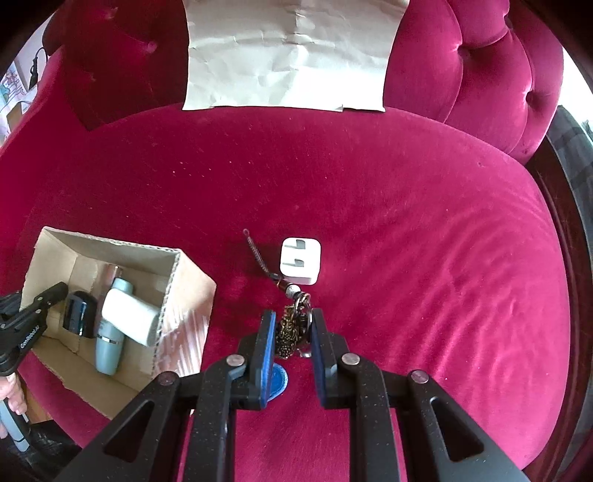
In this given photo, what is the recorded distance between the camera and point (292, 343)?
113 millimetres

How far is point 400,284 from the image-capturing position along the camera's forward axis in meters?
0.174

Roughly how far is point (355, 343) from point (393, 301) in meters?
0.046

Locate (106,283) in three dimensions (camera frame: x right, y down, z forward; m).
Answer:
(-0.172, 0.024, 0.157)

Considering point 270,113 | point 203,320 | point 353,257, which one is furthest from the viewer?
point 270,113

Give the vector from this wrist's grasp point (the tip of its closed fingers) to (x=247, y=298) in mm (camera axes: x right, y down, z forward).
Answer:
(-37, -4, 44)

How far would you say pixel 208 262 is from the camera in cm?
18.3

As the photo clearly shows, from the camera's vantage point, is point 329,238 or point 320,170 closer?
point 329,238

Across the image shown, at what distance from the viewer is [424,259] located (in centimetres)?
18.0

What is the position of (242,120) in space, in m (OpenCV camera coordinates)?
(-0.066, -0.176, 0.251)

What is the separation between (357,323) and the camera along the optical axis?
164 mm

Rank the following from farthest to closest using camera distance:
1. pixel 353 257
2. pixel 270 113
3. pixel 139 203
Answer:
pixel 270 113
pixel 139 203
pixel 353 257

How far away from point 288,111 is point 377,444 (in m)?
0.322

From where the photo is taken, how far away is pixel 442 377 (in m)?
0.145

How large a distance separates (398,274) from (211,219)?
171 mm

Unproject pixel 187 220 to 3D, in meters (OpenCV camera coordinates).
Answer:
(-0.100, -0.035, 0.197)

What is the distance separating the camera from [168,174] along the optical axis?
221 millimetres

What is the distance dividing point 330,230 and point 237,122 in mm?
190

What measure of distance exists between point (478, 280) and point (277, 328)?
7.96 inches

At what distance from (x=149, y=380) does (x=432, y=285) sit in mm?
255

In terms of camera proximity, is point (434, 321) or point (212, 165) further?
point (212, 165)

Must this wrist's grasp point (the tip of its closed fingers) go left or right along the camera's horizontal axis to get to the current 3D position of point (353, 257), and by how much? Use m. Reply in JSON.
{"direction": "right", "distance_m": 0.048}

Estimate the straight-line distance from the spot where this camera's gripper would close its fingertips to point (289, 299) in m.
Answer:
0.043

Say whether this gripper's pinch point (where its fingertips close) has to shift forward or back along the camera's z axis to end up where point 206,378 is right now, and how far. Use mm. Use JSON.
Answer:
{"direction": "back", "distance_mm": 66}

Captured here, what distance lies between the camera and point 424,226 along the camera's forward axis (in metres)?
0.191

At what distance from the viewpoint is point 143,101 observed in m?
0.295

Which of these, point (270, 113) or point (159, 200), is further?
point (270, 113)
